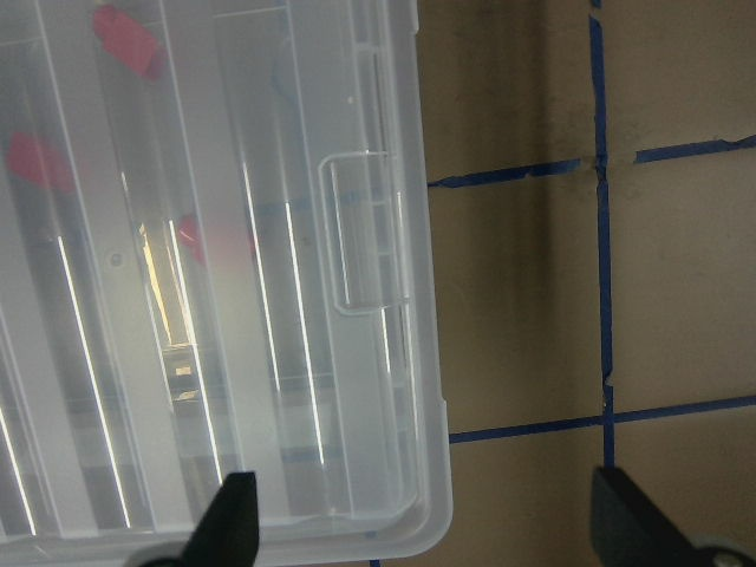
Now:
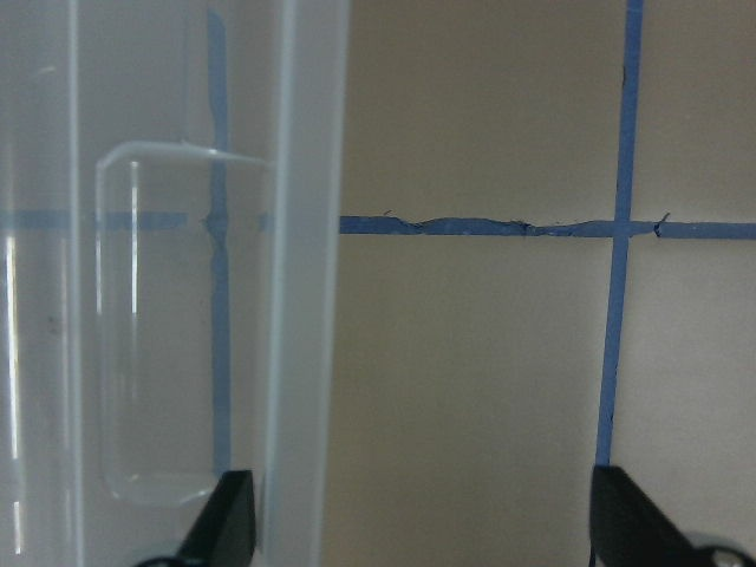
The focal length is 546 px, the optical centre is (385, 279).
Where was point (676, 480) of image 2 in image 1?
out of view
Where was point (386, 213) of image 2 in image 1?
[715, 137]
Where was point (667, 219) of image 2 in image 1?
out of view
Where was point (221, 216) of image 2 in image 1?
[603, 157]
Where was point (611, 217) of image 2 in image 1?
out of view
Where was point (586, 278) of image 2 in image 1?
out of view
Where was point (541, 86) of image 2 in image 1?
out of view
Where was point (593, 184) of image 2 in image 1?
out of view
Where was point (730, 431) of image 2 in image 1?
out of view
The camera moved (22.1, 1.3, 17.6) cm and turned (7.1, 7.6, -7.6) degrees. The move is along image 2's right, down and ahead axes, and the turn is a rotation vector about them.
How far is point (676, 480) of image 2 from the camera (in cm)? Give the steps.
Match in image 1: out of view, so can't triangulate
Depth ≈ 36.2 cm
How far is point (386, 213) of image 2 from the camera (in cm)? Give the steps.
Match in image 1: (715, 137)
Lens distortion: small
With the camera's turn undone = (715, 137) rotated by (-7.1, -7.6, 7.6) degrees = (628, 250)
Shift in x = 628 - 386 = 242 px
Pixels from centre = 628 - 385 = 243 px
Depth = (focal length · move right - pixels from centre · move ahead) / shift = (546 · 22.1 - 243 · 17.6) / 242 = (12066.6 - 4276.8) / 242 = 7789.8 / 242 = 32.2 cm
